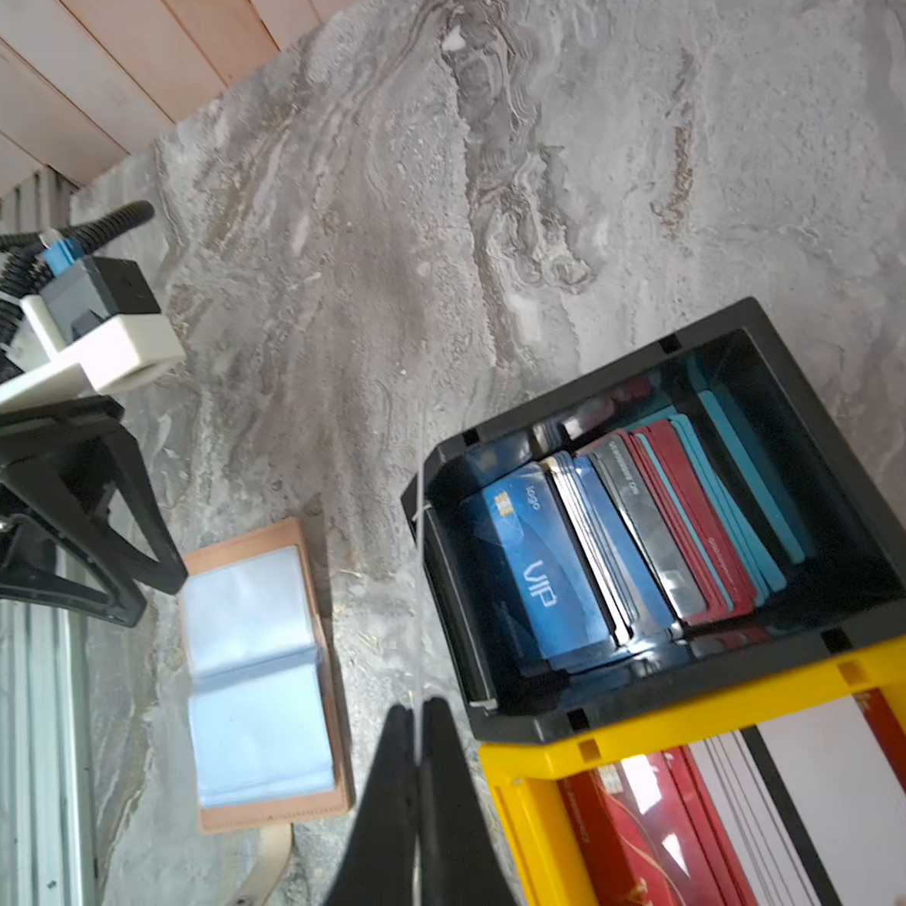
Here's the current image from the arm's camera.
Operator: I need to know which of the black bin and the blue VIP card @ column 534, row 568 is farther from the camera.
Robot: the blue VIP card
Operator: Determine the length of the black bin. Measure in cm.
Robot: about 18.3cm
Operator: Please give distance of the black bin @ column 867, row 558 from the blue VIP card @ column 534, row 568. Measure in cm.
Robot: about 13.2cm
